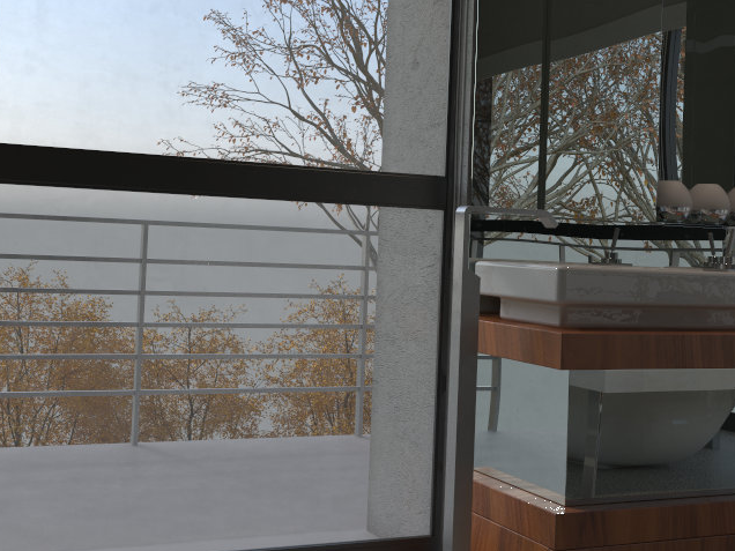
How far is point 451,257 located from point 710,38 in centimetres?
130

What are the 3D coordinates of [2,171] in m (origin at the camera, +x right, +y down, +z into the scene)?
(-0.84, -0.24, 2.29)

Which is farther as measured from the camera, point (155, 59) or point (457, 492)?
point (155, 59)

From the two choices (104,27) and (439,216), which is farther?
(439,216)

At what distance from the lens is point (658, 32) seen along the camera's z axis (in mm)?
3028

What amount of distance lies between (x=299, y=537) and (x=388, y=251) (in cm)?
199

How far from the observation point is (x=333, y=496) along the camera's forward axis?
6880 mm

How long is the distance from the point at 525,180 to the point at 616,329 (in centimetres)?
53

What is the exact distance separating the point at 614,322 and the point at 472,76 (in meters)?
0.75

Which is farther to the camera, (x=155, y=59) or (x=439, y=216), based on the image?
(x=439, y=216)

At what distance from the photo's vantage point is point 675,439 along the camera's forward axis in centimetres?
258

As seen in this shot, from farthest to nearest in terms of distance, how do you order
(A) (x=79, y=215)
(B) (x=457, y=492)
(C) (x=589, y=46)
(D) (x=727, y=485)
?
1. (A) (x=79, y=215)
2. (C) (x=589, y=46)
3. (D) (x=727, y=485)
4. (B) (x=457, y=492)

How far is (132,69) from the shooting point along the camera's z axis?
15.5 feet

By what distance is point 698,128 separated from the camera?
135 inches

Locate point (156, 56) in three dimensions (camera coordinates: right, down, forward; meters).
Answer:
(-0.99, -1.03, 4.69)

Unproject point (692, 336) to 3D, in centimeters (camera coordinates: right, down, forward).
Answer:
(77, 14, 253)

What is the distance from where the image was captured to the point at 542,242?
114 inches

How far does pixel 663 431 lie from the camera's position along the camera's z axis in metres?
2.56

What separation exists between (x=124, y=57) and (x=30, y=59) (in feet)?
1.43

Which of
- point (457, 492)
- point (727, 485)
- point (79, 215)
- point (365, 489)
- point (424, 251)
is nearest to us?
point (457, 492)

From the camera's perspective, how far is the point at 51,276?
15.3ft

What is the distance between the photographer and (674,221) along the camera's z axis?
317cm

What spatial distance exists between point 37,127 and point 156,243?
0.79m
